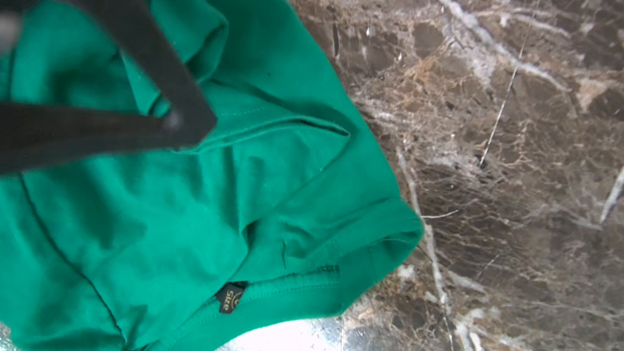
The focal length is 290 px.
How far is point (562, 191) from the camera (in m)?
0.15
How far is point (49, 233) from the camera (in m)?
0.15
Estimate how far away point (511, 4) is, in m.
0.15
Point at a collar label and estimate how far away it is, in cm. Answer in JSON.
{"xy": [230, 297], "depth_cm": 15.9}
